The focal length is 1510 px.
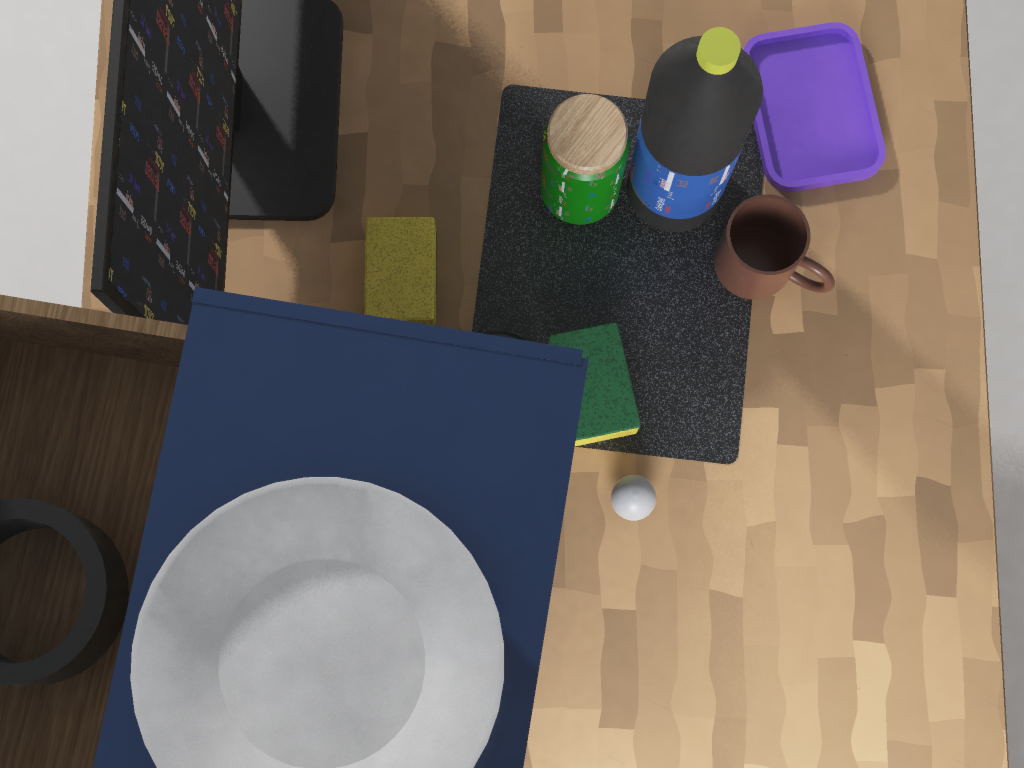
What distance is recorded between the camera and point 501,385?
75.1 centimetres

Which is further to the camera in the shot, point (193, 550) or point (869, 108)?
point (869, 108)

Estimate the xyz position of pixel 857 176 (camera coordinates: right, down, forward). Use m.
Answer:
(0.317, -0.190, 1.387)

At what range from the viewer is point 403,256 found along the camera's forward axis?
1344 mm

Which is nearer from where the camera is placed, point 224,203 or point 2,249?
point 224,203

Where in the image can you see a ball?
(633, 497)

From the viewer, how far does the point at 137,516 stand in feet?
2.80

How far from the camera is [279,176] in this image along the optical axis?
1390 millimetres

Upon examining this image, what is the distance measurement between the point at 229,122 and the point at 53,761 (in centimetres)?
63.8

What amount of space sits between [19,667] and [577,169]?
64.4cm

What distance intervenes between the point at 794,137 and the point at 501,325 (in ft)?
1.07

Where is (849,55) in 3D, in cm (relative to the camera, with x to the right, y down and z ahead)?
(31.7, -30.9, 142.2)

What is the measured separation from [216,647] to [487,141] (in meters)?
0.78

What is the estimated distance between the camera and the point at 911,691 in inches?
51.55

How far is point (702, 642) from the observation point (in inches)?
51.86

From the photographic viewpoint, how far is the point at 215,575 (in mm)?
721

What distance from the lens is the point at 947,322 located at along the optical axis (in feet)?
4.51

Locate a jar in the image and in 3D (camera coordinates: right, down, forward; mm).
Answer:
(584, 158), at (60, -186, 1249)

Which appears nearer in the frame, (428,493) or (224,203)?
(428,493)
